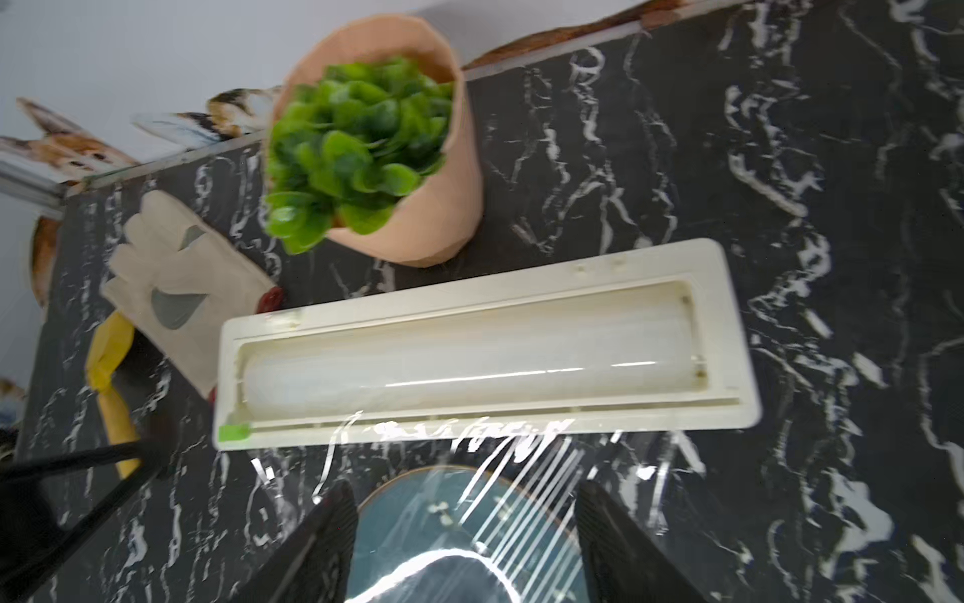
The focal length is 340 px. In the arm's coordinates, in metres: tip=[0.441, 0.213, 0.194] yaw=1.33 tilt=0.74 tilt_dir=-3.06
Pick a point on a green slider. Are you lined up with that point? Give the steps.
Green slider: pixel (234, 433)
Going straight down, the gripper lands at: (533, 430)
Gap right in the picture: about -0.230 m
Gap up in the picture: about -0.005 m
Picture right, in the arm's axes = (cos(yaw), sin(yaw)) = (cos(1.33), sin(1.33)) = (0.238, 0.971)
Picture up, in the arm's axes = (-sin(yaw), cos(yaw)) = (-0.971, 0.238)
Move = gap right * picture right + gap up * picture up = -0.230 * (0.238, 0.971) + (-0.005) * (-0.971, 0.238) = (-0.050, -0.225) m
Goal = tip + move = (0.441, 0.213) + (-0.050, -0.225) = (0.391, -0.012) m
Length of the move = sqrt((-0.050)^2 + (-0.225)^2) = 0.230 m
Lined up (within 0.02 m)? 0.230 >= 0.02, so no
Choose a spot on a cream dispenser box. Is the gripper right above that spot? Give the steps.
Cream dispenser box: pixel (485, 355)
Going straight down, the gripper lands at: (533, 430)
Gap right in the picture: about -0.024 m
Gap up in the picture: about 0.050 m
Picture right, in the arm's axes = (cos(yaw), sin(yaw)) = (cos(1.33), sin(1.33)) = (0.238, 0.971)
Picture up, in the arm's axes = (-sin(yaw), cos(yaw)) = (-0.971, 0.238)
Move = gap right * picture right + gap up * picture up = -0.024 * (0.238, 0.971) + 0.050 * (-0.971, 0.238) = (-0.054, -0.011) m
Goal = tip + move = (0.441, 0.213) + (-0.054, -0.011) = (0.387, 0.202) m
Length of the move = sqrt((-0.054)^2 + (-0.011)^2) = 0.055 m
Lined up (within 0.02 m)? 0.055 >= 0.02, so no
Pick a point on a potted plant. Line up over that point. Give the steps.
Potted plant: pixel (390, 156)
Going straight down, the gripper lands at: (533, 430)
Gap right in the picture: about -0.056 m
Gap up in the picture: about 0.141 m
Picture right, in the arm's axes = (cos(yaw), sin(yaw)) = (cos(1.33), sin(1.33)) = (0.238, 0.971)
Picture up, in the arm's axes = (-sin(yaw), cos(yaw)) = (-0.971, 0.238)
Move = gap right * picture right + gap up * picture up = -0.056 * (0.238, 0.971) + 0.141 * (-0.971, 0.238) = (-0.150, -0.021) m
Goal = tip + move = (0.441, 0.213) + (-0.150, -0.021) = (0.291, 0.192) m
Length of the move = sqrt((-0.150)^2 + (-0.021)^2) = 0.151 m
Lined up to begin with (within 0.02 m)? 0.151 >= 0.02, so no
